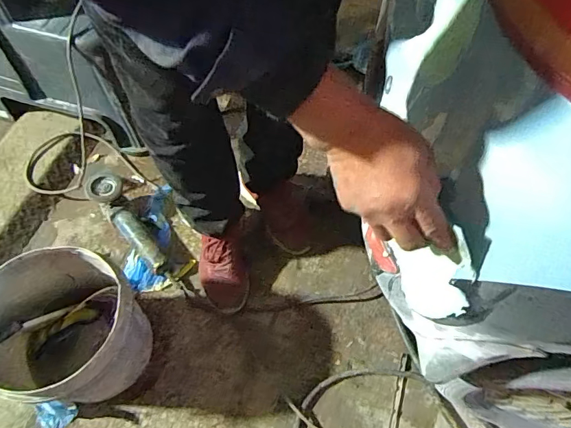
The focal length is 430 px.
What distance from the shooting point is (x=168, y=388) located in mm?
902

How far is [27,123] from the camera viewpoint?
1.221 m

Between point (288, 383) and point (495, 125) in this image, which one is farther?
point (288, 383)

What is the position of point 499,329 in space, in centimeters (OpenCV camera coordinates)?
(22.6, 12.2, 44.0)

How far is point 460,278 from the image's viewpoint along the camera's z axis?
1.486 ft

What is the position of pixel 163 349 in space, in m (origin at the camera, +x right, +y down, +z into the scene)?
(-0.269, 0.301, 0.939)

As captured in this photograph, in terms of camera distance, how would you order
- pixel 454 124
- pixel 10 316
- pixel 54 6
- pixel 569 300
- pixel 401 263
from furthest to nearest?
pixel 54 6
pixel 10 316
pixel 401 263
pixel 454 124
pixel 569 300

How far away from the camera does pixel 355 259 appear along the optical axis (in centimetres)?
103.5

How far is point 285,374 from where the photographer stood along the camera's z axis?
0.905 meters

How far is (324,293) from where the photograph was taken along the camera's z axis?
0.997 meters

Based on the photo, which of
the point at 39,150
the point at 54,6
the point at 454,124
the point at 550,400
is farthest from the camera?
the point at 39,150

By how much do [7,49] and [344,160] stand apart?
3.349ft

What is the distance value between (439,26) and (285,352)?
702mm

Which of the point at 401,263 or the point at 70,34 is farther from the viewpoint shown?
the point at 70,34

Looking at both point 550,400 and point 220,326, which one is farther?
point 220,326

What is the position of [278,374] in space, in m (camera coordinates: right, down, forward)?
(-0.014, 0.346, 0.904)

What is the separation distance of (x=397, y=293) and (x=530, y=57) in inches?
13.59

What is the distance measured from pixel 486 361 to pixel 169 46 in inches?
18.44

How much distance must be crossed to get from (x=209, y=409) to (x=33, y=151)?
2.723 ft

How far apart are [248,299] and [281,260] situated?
125 mm

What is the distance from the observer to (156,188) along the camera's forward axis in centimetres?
115.9

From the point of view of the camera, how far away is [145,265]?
102.7cm

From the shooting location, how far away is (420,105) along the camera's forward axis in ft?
1.605
